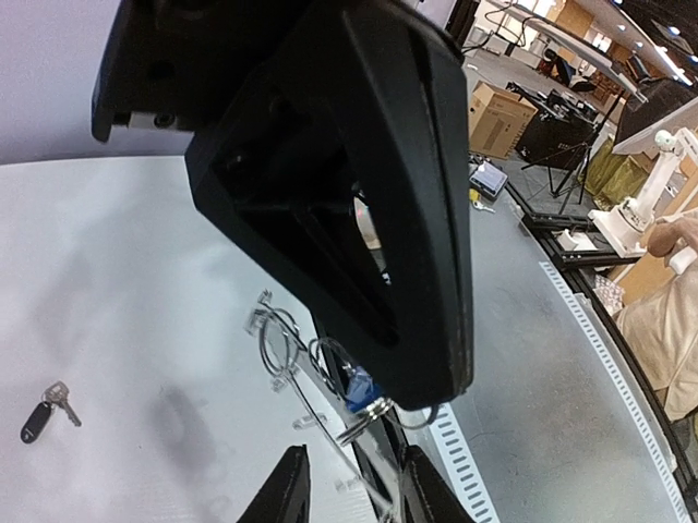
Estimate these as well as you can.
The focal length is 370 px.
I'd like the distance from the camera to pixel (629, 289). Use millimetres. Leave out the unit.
1808

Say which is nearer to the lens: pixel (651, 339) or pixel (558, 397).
pixel (558, 397)

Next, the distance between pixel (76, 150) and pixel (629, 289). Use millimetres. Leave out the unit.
2584

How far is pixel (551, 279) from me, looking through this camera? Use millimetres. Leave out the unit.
615

